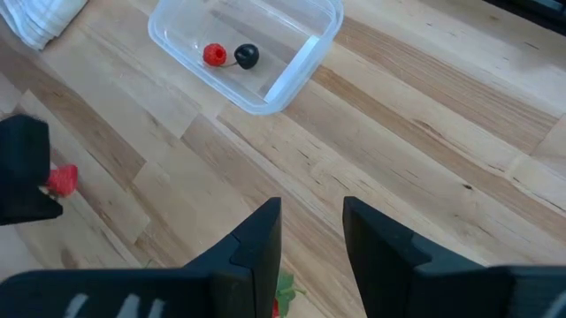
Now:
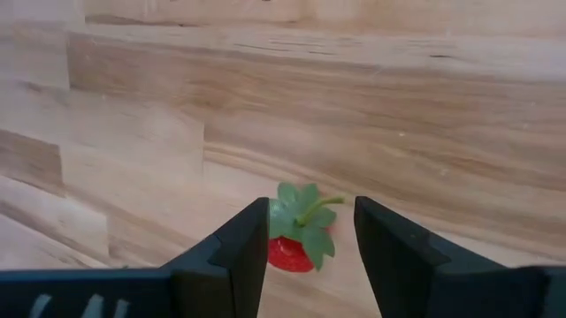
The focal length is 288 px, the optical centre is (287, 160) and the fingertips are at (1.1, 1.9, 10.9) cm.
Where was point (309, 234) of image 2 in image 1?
[281, 300]
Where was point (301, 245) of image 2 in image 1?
[276, 304]
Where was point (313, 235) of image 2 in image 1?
[283, 301]
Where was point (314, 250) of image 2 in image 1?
[281, 309]
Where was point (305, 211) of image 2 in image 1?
[285, 289]
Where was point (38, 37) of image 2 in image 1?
[179, 100]
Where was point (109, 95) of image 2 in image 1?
[203, 159]
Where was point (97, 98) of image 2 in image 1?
[195, 155]
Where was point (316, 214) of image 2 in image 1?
[288, 292]
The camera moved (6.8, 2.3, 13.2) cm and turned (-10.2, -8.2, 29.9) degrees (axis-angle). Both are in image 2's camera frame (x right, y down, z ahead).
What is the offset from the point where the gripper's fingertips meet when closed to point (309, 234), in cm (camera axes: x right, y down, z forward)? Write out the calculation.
Match in image 1: (281, 300)
Lens distortion: small
Without the rotation = (281, 300) rotated by (10.2, 8.2, -29.9) degrees = (375, 221)
Shift in x = 375 - 309 = 66 px
Pixels from centre = 375 - 287 = 88 px
Depth = (focal length * move right - pixels from centre * move ahead) / shift = (288 * 6.8 - 88 * 13.2) / 66 = (1958.4 - 1161.6) / 66 = 796.8 / 66 = 12.1 cm
Right of the camera = (x - centre x) * depth / focal length = (309 - 287) * 12.1 / 288 = 0.9 cm
Down from the camera = (y - centre y) * depth / focal length = (234 - 160) * 12.1 / 288 = 3.1 cm
Offset = (right, down, depth) - fingertips = (0.9, 3.1, 12.1) - (1.1, 1.9, 10.9) = (-0.2, 1.2, 1.2) cm
Would closing now pinch that exact spot? maybe
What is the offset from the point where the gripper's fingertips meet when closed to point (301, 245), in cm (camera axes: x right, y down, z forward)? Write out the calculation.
Match in image 1: (276, 304)
Lens distortion: small
Without the rotation = (276, 304) rotated by (10.2, 8.2, -29.9) degrees = (372, 226)
Shift in x = 372 - 301 = 71 px
Pixels from centre = 372 - 287 = 85 px
Depth = (focal length * move right - pixels from centre * move ahead) / shift = (288 * 6.8 - 85 * 13.2) / 71 = (1958.4 - 1122) / 71 = 836.4 / 71 = 11.8 cm
Right of the camera = (x - centre x) * depth / focal length = (301 - 287) * 11.8 / 288 = 0.6 cm
Down from the camera = (y - centre y) * depth / focal length = (245 - 160) * 11.8 / 288 = 3.5 cm
Offset = (right, down, depth) - fingertips = (0.6, 3.5, 11.8) - (1.1, 1.9, 10.9) = (-0.5, 1.6, 0.9) cm
Would closing now pinch that exact spot? no
